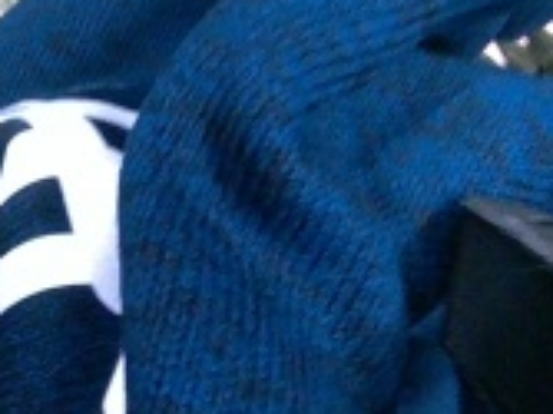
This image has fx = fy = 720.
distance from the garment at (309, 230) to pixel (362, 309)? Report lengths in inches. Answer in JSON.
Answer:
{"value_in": 0.4}
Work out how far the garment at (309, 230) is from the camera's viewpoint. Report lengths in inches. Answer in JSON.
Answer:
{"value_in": 3.3}
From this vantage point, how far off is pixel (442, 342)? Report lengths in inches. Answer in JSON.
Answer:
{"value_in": 3.9}
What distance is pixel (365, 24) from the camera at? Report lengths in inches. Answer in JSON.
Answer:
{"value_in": 3.6}
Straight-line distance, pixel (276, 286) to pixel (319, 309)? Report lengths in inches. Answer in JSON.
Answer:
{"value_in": 0.2}
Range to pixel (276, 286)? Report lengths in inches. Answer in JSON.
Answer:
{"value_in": 3.2}
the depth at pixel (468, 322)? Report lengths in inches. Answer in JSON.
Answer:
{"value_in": 3.7}
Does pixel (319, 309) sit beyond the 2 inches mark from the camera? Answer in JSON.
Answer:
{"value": true}
